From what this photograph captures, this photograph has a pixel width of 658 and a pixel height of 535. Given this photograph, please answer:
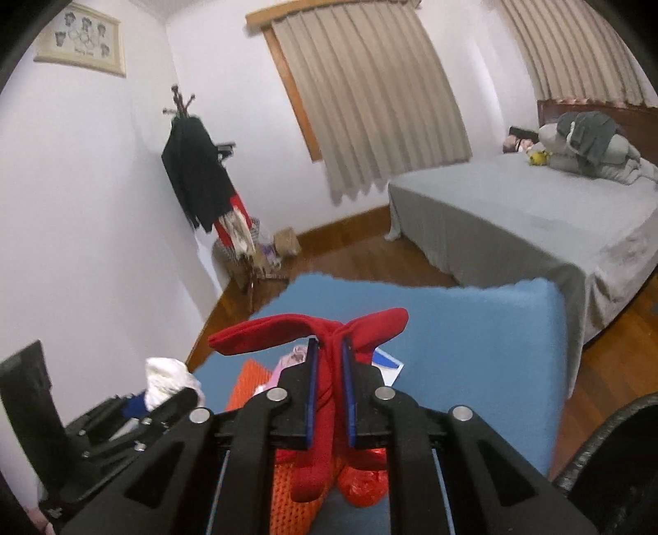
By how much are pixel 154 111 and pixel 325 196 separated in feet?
5.779

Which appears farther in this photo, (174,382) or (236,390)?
(236,390)

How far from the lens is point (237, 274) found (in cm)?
198.1

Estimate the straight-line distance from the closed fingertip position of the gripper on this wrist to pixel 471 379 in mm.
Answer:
227

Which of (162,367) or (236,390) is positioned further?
(236,390)

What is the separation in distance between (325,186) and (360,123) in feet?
2.333

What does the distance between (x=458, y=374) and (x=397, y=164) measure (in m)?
2.355

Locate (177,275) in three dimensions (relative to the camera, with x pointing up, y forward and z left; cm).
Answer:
(3.4, 130.2, 90.2)

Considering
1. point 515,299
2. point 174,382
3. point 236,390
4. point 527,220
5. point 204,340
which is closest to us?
point 174,382

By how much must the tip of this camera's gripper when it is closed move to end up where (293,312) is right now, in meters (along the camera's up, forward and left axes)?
(-0.032, 0.413, 0.079)

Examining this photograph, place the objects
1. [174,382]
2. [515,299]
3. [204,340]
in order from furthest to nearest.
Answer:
[204,340] → [515,299] → [174,382]

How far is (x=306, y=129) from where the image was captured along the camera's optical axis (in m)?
2.040

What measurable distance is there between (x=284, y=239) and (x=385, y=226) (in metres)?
0.993

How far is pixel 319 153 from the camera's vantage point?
7.070 feet

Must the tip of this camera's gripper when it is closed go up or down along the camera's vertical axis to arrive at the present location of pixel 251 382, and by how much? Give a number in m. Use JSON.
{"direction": "down", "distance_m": 0.095}

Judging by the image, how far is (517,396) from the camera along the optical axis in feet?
0.668

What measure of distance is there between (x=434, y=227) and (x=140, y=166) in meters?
1.771

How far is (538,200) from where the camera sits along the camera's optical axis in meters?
0.713

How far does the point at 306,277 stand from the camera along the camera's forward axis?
0.680 metres

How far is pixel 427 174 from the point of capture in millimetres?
1613

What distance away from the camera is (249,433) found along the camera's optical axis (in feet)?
0.198

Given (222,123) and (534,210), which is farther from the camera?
(222,123)

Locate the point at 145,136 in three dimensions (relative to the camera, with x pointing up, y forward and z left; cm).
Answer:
(94.2, 112.2, 120.4)

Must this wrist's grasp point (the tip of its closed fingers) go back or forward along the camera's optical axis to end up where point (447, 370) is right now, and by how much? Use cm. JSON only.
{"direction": "forward", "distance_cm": 15.3}

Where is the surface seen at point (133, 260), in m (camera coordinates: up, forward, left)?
(0.100, 0.953, 0.955)

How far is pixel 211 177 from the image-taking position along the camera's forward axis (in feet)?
4.193

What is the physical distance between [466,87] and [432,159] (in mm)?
1072
